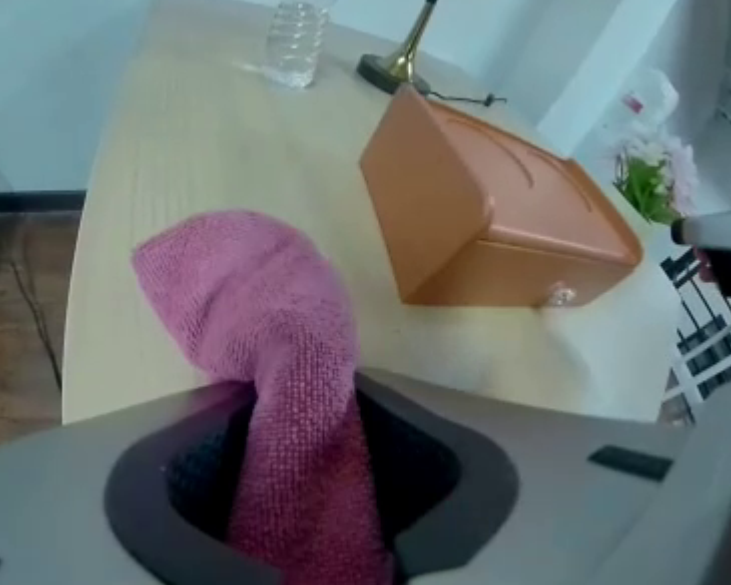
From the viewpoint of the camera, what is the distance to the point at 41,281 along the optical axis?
0.584 meters

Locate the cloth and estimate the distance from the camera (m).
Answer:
[279, 337], 0.084 m

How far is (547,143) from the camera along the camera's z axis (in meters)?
0.725

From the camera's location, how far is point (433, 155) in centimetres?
17.0

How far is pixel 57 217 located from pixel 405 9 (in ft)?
4.340

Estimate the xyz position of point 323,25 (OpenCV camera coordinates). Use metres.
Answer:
(-0.033, -0.284, 0.242)

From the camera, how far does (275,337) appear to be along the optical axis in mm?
84

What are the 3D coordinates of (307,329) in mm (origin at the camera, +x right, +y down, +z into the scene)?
(-16, 11, 85)

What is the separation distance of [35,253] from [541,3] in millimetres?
2004

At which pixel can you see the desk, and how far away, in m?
[177, 137], 0.168 m

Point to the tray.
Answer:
(497, 209)

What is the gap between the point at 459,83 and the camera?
2.279 ft

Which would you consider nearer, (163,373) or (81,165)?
(163,373)

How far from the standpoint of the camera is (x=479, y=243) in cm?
15.4

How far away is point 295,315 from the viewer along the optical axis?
87 mm

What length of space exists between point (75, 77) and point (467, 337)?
0.937m

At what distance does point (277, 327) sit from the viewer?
8.4cm

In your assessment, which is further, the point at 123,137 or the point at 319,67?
the point at 319,67

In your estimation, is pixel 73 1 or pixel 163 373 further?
pixel 73 1

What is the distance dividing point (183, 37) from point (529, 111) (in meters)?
1.267
